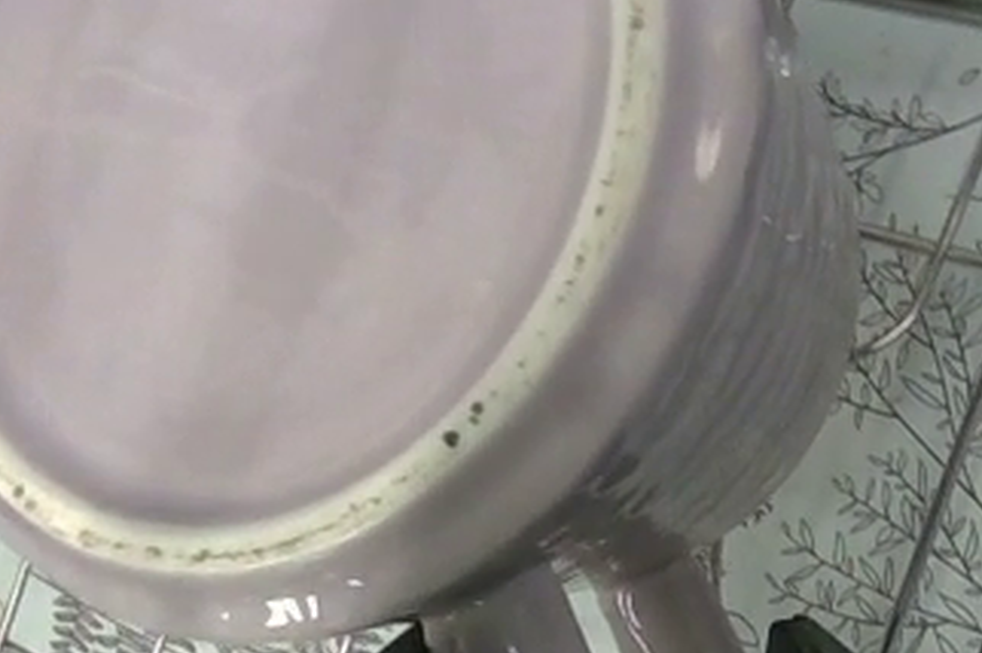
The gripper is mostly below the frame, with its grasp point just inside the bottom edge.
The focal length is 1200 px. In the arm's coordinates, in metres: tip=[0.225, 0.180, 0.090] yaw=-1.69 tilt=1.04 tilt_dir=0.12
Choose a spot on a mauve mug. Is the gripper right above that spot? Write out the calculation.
Mauve mug: pixel (376, 260)
Spot straight below the gripper: (615, 638)
Gap right in the image ≈ 0.003 m
Gap up in the image ≈ 0.031 m
Image right, in the arm's axes = (cos(yaw), sin(yaw)) = (cos(-1.69), sin(-1.69)) = (-0.119, -0.993)
Image up, in the arm's axes = (-sin(yaw), cos(yaw)) = (0.993, -0.119)
Move = gap right * image right + gap up * image up = 0.003 * (-0.119, -0.993) + 0.031 * (0.993, -0.119) = (0.030, -0.007) m
New position = tip + move = (0.225, 0.180) + (0.030, -0.007) = (0.255, 0.173) m
Length of the move = sqrt(0.030^2 + (-0.007)^2) = 0.031 m
Lined up (within 0.02 m)? 0.031 >= 0.02, so no
